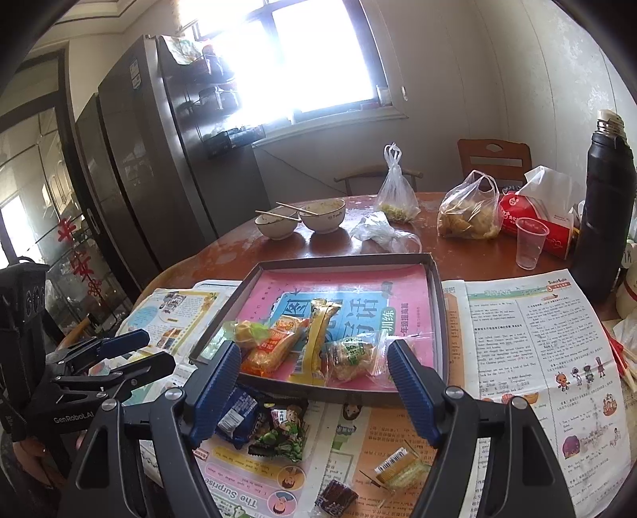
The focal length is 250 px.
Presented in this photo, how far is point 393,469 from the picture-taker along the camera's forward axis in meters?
0.14

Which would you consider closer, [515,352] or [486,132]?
[515,352]

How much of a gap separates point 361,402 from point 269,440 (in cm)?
9.7

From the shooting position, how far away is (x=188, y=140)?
827mm

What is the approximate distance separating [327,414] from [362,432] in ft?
0.14

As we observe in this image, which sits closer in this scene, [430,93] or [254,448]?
[254,448]

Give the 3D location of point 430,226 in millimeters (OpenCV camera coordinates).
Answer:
(258, -118, 499)

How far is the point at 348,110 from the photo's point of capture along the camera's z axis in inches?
44.60

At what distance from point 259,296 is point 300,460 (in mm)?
274

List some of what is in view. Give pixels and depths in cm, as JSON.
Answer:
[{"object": "blue packet", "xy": [241, 412], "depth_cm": 22.1}, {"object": "small yellow packet", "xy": [398, 468], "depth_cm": 14.3}]

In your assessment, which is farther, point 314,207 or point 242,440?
point 314,207

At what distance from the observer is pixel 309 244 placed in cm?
55.5

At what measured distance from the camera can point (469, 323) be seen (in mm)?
265

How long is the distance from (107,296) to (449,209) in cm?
210.1

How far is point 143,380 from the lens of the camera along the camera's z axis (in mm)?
130

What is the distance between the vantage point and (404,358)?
100mm

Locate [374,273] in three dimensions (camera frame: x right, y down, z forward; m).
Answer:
(0.092, -0.009, 0.382)

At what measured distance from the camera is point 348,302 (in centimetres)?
34.6
